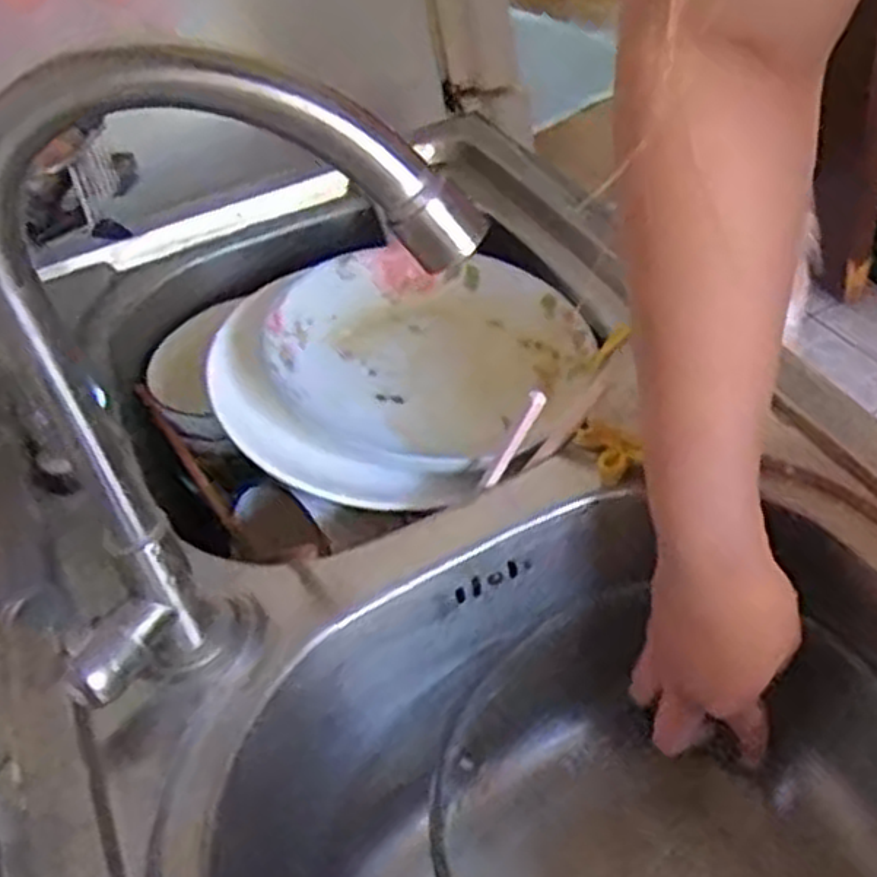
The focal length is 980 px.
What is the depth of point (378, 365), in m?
0.56
